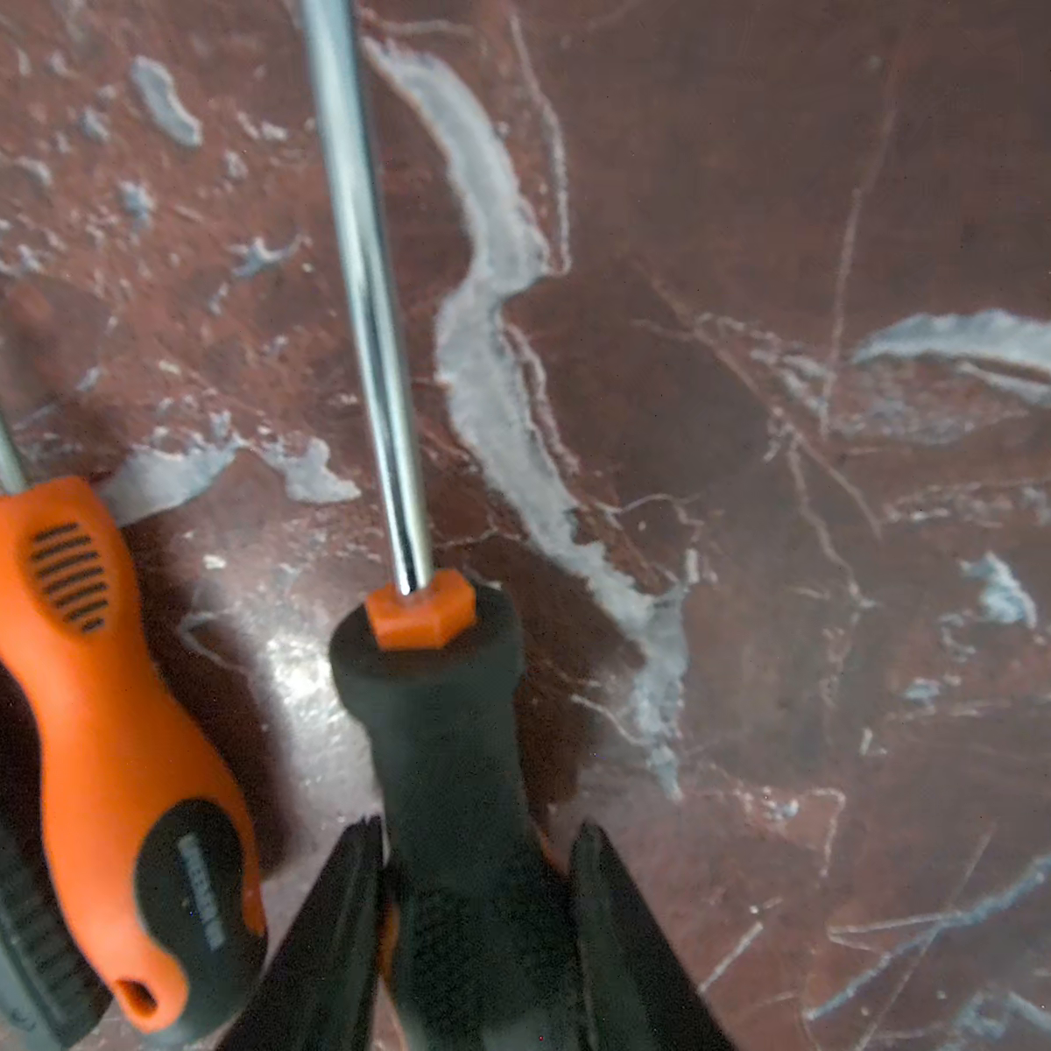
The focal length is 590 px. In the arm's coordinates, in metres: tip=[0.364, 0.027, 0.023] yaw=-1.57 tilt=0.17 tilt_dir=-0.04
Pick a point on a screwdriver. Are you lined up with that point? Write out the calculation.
Screwdriver: at (153, 863)
Spot straight below the gripper: (473, 855)
Offset right in the picture ≈ -0.046 m
Offset up in the picture ≈ 0.008 m
Picture right, in the arm's axes = (cos(yaw), sin(yaw)) = (cos(-1.57), sin(-1.57)) = (0.001, -1.000)
Picture up, in the arm's axes = (-sin(yaw), cos(yaw)) = (1.000, 0.001)
Move = offset right · picture right + offset up · picture up = -0.046 · (0.001, -1.000) + 0.008 · (1.000, 0.001) = (0.008, 0.046) m
New position = tip + move = (0.364, 0.027) + (0.008, 0.046) = (0.372, 0.073) m
Distance to move = √(0.008² + 0.046²) = 0.047 m
Lined up (within 0.02 m)? 0.047 ≥ 0.02, so no
